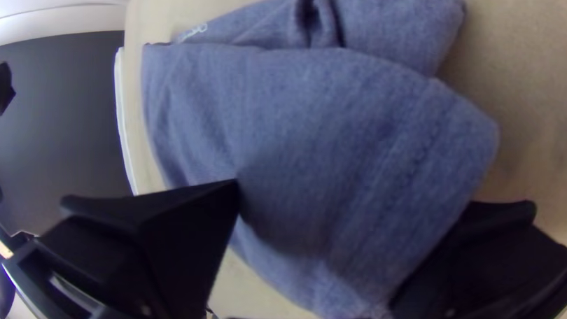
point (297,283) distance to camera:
10 cm
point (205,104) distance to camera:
13 cm
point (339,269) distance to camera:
8 cm
